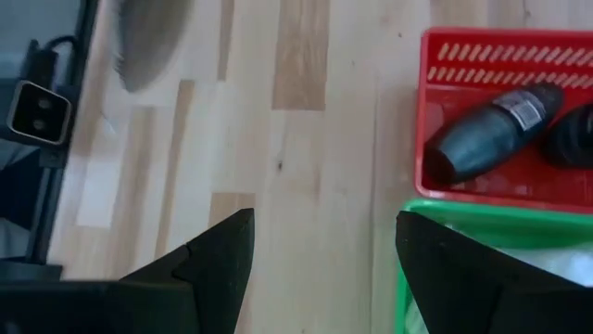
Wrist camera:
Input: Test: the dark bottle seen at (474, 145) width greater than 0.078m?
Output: No
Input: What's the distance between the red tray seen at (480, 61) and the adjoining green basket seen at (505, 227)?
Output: Approx. 0.117m
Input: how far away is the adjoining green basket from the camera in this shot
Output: Approx. 0.192m
